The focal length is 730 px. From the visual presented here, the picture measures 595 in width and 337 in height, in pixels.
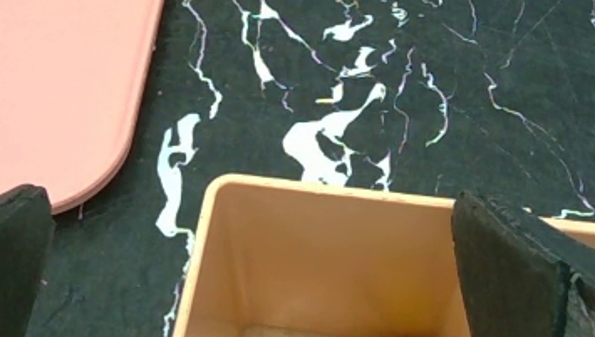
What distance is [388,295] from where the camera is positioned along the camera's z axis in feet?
0.666

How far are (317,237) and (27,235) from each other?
7.1cm

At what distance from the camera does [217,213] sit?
167mm

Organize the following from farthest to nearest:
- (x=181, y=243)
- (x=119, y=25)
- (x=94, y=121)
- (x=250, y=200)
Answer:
(x=119, y=25) > (x=94, y=121) > (x=181, y=243) > (x=250, y=200)

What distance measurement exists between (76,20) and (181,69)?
0.053 m

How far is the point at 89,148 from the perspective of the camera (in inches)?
10.55

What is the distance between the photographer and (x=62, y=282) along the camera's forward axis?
0.796 ft

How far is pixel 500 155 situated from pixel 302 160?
0.239 ft

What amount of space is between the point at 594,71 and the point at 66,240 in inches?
8.37

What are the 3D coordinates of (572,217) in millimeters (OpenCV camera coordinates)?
(96, 17, 256)

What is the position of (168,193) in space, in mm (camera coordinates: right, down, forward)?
(-46, 9, 260)

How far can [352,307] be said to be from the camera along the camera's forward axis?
212mm

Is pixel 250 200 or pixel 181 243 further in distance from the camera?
pixel 181 243

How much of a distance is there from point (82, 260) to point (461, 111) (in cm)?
14.9

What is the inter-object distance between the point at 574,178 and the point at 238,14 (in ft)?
0.491

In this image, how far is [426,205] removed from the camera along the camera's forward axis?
6.51 inches

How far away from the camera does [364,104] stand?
0.282 meters

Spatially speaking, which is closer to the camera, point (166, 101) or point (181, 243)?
point (181, 243)

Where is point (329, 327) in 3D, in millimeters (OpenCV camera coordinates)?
(10, 48, 226)

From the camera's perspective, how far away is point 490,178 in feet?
0.868

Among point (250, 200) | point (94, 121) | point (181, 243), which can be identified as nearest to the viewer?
point (250, 200)

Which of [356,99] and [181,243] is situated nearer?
[181,243]

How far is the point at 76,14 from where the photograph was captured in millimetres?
304
